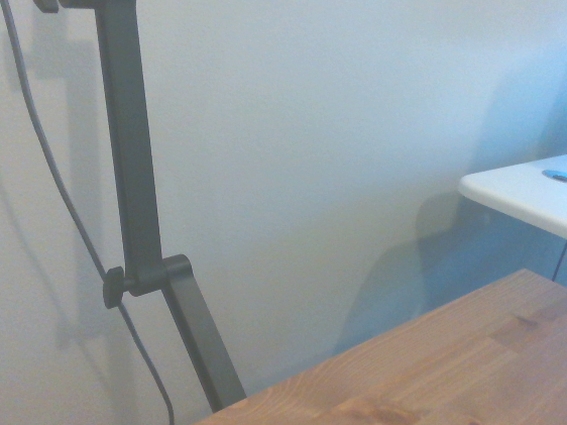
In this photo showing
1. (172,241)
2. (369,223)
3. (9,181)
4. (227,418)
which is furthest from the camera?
(369,223)

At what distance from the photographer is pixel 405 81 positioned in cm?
91.0

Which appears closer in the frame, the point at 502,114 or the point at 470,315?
the point at 470,315

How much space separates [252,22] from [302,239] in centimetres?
33.3

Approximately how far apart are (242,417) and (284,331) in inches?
20.86

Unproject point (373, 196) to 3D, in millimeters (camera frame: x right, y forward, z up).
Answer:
(144, 975, 26)

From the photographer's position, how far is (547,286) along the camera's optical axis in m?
0.701

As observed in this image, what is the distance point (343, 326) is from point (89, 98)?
64.2cm

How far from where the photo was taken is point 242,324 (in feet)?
2.860

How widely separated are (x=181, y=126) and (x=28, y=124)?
162mm

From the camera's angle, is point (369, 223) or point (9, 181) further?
point (369, 223)

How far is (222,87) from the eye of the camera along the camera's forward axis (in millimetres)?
681

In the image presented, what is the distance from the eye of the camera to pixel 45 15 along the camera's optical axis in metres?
0.529

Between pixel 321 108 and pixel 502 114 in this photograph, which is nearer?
pixel 321 108

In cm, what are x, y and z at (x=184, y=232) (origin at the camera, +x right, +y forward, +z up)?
(-11.8, 72.8, -2.4)

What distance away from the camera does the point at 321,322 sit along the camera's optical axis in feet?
3.321

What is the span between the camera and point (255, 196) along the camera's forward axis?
2.584ft

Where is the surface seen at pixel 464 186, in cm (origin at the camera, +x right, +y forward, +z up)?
(28.6, 96.7, 4.1)

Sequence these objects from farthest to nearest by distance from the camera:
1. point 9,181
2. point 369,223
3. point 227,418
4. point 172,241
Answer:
point 369,223
point 172,241
point 9,181
point 227,418

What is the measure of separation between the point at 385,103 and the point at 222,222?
317 millimetres

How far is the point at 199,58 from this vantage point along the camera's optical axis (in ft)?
2.117

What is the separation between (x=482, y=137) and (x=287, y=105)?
0.537 meters

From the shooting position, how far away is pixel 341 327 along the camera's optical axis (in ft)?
3.489
